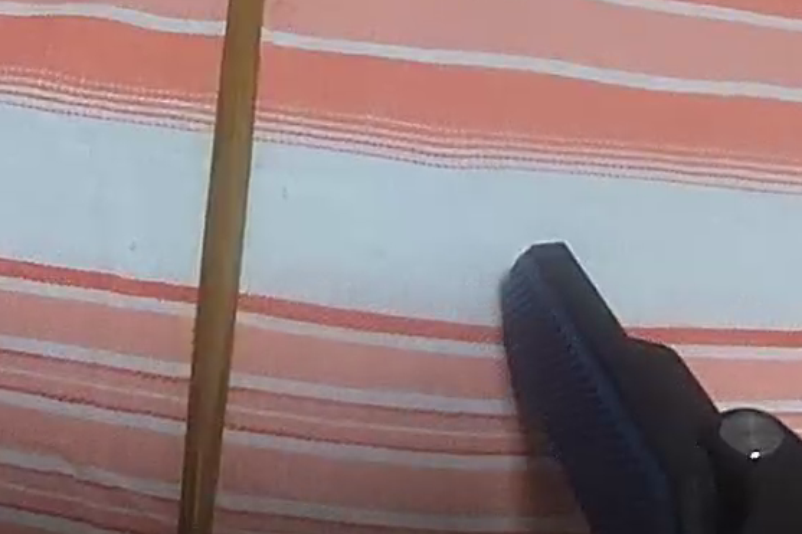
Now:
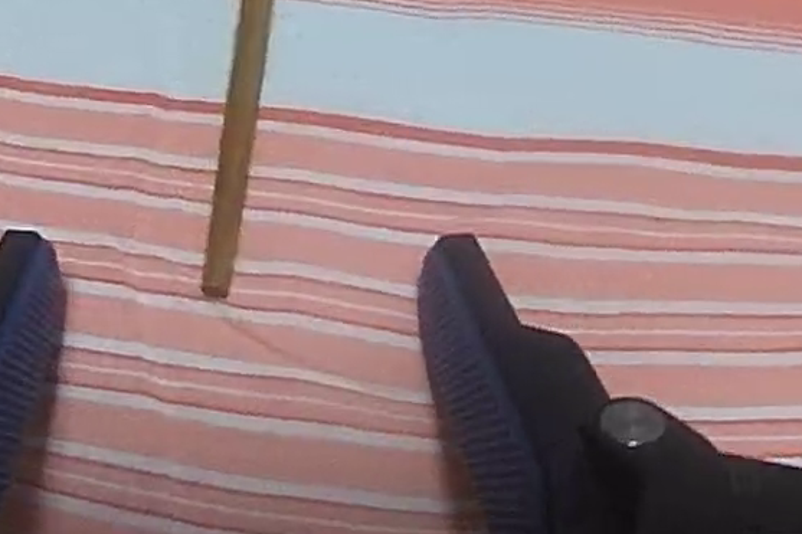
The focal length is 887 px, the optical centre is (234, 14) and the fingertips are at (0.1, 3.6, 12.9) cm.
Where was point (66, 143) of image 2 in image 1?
[0, 337]
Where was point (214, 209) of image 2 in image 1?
[188, 429]
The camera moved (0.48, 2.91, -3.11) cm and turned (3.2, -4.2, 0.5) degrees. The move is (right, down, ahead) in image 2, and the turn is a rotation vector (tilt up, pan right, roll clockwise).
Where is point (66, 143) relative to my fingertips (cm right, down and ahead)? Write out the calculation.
In image 1: (0, 337)
Lens distortion: large, but it has little effect on this depth
With the camera's turn undone = (0, 337) rotated by (-3.2, 4.2, -0.5) degrees = (67, 390)
Disparity in y = 390 − 143 = 247 px
Pixels from centre = 390 − 14 = 376 px
Depth = (focal length × move down − pixels from centre × move ahead) / disparity = (887 × 2.91 − 376 × (-3.11)) / 247 = (2581.17 − (-1169.36)) / 247 = 3750.53 / 247 = 15.2 cm
Right of the camera = (x − centre x) × depth / focal length = (66 − 234) × 15.2 / 887 = -2.9 cm
Down from the camera = (y − centre y) × depth / focal length = (143 − 14) × 15.2 / 887 = 2.2 cm
From the fingertips = (right, down, depth) − fingertips = (-2.9, 2.2, 15.2) − (0.1, 3.6, 12.9) = (-3.0, -1.4, 2.3) cm
Between the fingers? no
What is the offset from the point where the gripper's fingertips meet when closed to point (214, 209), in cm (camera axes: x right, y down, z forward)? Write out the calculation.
In image 1: (188, 429)
Lens distortion: too large to triangulate
Depth by eye ≈ 13.5 cm
Right of the camera = (x − centre x) × depth / focal length = (214 − 234) × 13.5 / 887 = -0.3 cm
Down from the camera = (y − centre y) × depth / focal length = (209 − 14) × 13.5 / 887 = 3.0 cm
From the fingertips = (right, down, depth) − fingertips = (-0.3, 3.0, 13.5) − (0.1, 3.6, 12.9) = (-0.4, -0.6, 0.6) cm
Between the fingers? maybe
